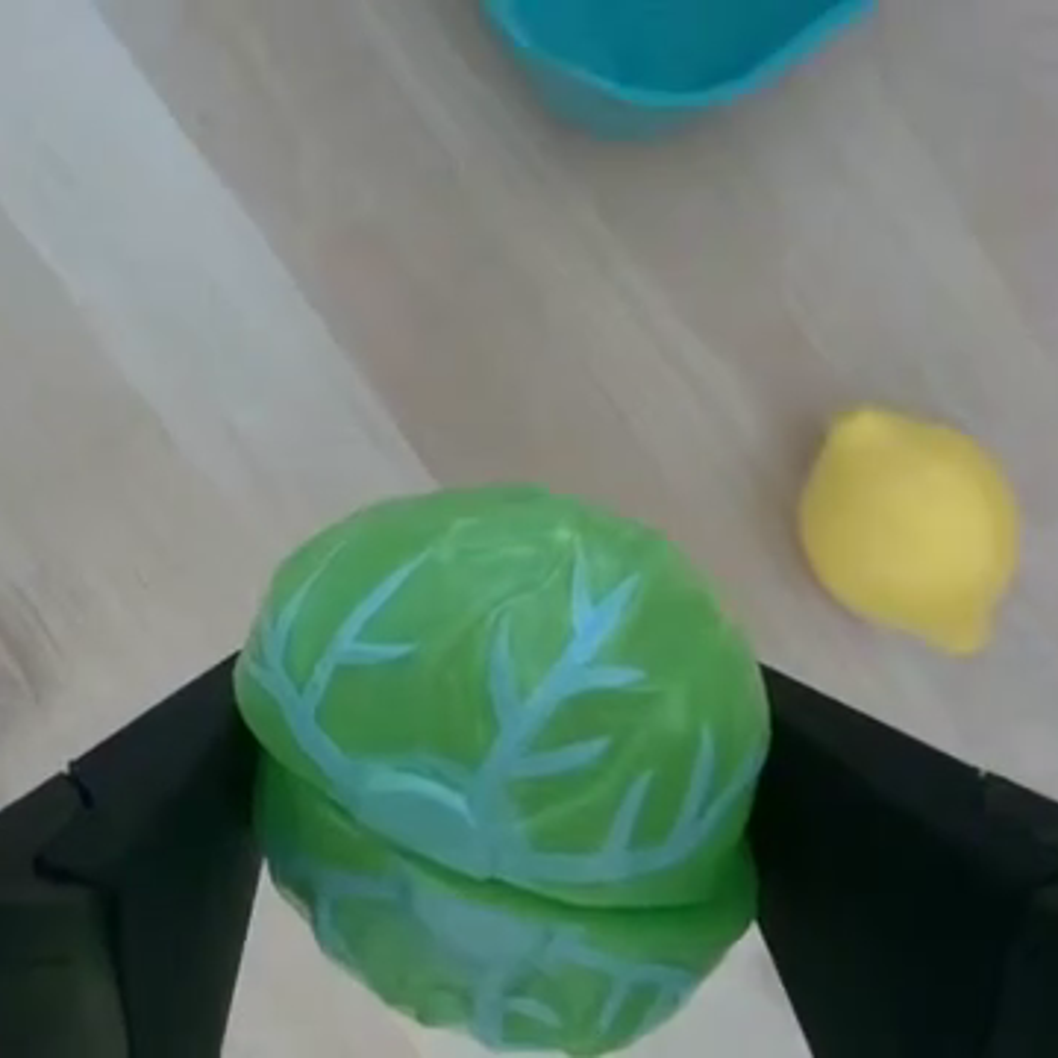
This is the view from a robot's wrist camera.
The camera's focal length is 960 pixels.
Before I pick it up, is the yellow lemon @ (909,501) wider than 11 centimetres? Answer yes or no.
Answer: no
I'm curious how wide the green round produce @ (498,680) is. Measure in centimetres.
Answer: 4.7
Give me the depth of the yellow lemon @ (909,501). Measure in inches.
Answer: 7.8
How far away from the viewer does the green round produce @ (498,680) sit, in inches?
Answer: 3.1
